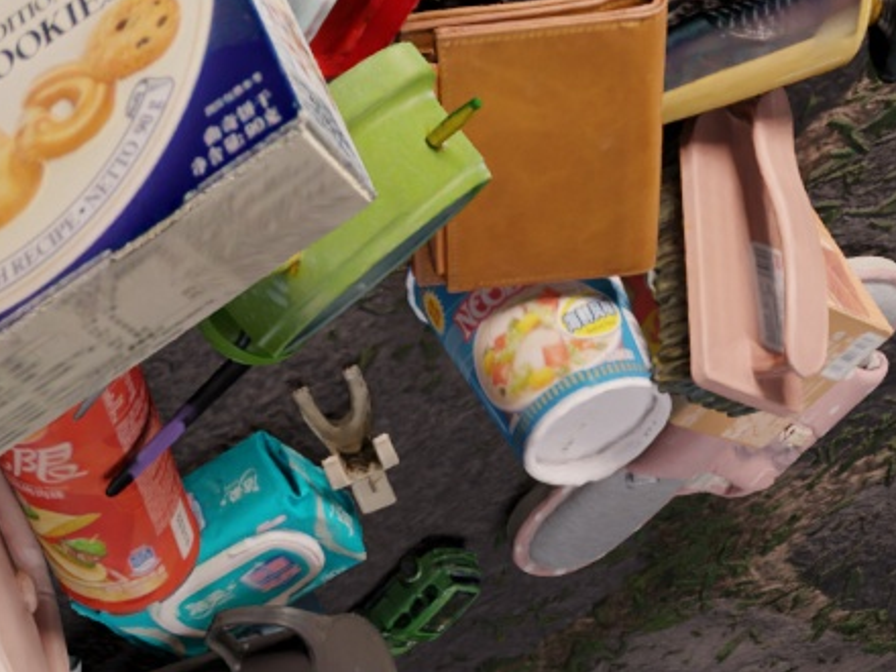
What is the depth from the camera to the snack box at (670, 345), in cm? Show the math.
Edge pixels: (647, 347), (895, 290)
True span across the view ≈ 13.2 cm
Span in pixels = √((895 - 647)² + (347 - 290)²) = 254 px
Focal length ≈ 1870 px
Distance = focal length · true span / span in pixels = 1870 · 13.2 / 254 = 97.2 cm
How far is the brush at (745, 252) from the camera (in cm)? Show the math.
Edge pixels: (762, 95), (781, 415)
True span across the view ≈ 13.8 cm
Span in pixels = √((781 - 762)² + (415 - 95)²) = 321 px
Distance = focal length · true span / span in pixels = 1870 · 13.8 / 321 = 80.4 cm
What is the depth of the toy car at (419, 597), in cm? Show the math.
Edge pixels: (382, 639), (472, 550)
True span across the view ≈ 7.1 cm
Span in pixels = √((472 - 382)² + (639 - 550)²) = 127 px
Distance = focal length · true span / span in pixels = 1870 · 7.1 / 127 = 104.5 cm
